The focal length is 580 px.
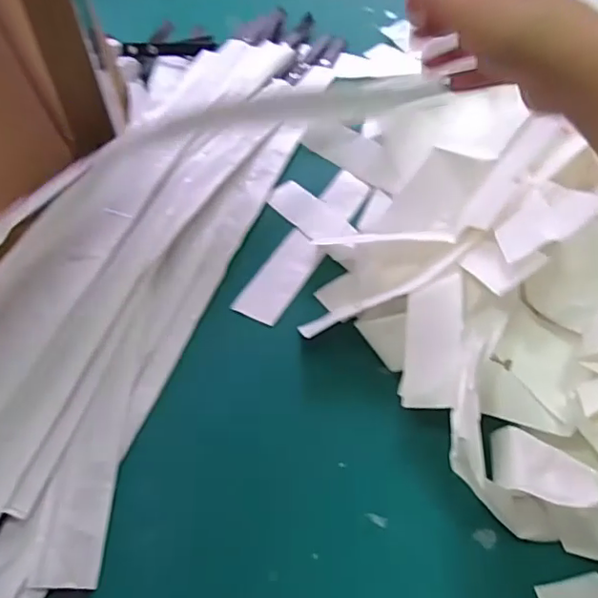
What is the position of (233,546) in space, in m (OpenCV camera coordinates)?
(-0.046, 0.172, 0.407)

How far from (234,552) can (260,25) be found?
789 millimetres

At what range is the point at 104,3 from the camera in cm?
105.2

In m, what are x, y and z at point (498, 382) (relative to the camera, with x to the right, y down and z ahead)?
(0.151, 0.064, 0.435)

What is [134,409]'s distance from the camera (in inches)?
18.60

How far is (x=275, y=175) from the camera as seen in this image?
2.231ft

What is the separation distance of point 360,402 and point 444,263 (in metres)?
0.142

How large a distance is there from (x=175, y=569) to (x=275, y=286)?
265mm

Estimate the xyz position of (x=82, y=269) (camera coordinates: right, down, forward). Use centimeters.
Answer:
(-19.1, -2.6, 51.4)

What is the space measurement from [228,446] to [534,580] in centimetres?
23.5

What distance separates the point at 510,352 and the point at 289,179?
0.337m

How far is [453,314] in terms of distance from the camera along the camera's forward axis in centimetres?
47.6

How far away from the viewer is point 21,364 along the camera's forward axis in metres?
0.450

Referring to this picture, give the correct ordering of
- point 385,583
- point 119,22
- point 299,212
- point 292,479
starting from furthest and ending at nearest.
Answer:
point 119,22 > point 299,212 > point 292,479 > point 385,583

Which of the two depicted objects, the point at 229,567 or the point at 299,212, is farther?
the point at 299,212

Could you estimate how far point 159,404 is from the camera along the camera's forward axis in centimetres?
47.7

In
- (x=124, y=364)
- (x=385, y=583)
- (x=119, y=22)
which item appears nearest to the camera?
(x=385, y=583)

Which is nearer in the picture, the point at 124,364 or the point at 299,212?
the point at 124,364

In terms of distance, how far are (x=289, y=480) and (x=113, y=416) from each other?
0.487ft

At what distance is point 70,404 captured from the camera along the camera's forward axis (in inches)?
17.82

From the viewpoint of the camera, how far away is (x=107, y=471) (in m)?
0.439

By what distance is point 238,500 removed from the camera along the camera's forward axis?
42.8 centimetres

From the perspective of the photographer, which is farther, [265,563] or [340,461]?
[340,461]
